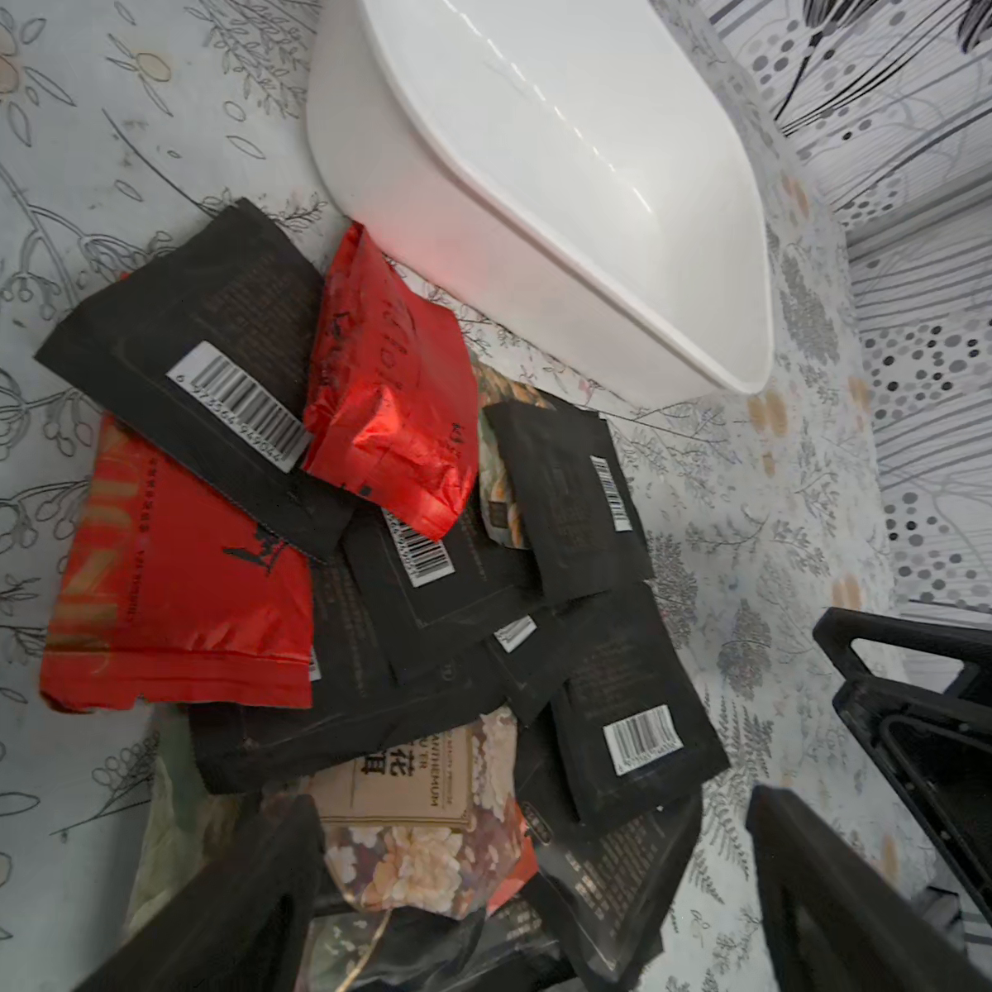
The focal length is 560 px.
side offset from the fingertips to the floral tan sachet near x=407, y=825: 3.1 centimetres to the left
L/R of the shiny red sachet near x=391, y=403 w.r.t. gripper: left
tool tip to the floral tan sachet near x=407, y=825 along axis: 3.4 centimetres
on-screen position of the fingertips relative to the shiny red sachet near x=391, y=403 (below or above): below
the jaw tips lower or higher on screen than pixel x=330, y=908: higher
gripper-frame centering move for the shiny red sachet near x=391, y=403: 3.8 centimetres to the left, 3.9 centimetres up
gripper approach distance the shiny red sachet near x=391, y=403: 9.2 centimetres
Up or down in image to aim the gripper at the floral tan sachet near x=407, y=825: down
